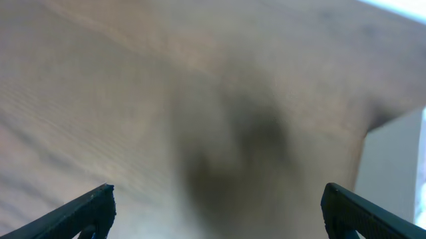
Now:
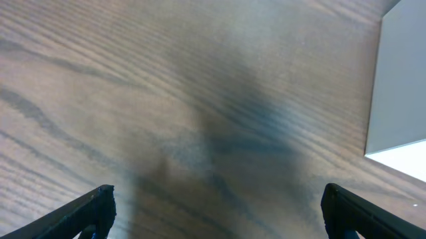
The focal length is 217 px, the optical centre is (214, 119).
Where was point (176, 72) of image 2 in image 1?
[184, 183]
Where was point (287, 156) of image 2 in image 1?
out of view
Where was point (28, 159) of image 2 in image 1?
out of view
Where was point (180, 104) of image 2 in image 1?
[185, 214]
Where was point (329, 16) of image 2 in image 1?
[320, 128]
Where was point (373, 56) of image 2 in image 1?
[356, 170]
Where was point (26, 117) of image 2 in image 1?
hidden
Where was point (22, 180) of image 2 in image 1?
out of view
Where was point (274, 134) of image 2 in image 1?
out of view
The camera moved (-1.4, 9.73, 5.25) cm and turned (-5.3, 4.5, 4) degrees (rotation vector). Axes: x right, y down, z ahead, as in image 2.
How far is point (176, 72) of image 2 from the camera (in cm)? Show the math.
In image 1: (184, 183)
Lens distortion: small
With the camera's turn undone = (184, 183) rotated by (5.3, -4.5, -4) degrees = (171, 165)
Parallax in y = 165 − 72 = 93 px
Pixels from centre = 165 − 119 = 46 px
Depth = (focal length × move down − pixels from centre × move ahead) / parallax = (217 × 9.73 − 46 × 5.25) / 93 = (2111.41 − 241.5) / 93 = 1869.91 / 93 = 20.1 cm
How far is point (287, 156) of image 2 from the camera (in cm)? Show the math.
In image 1: out of view, so can't triangulate
Depth by eye ≈ 18.5 cm
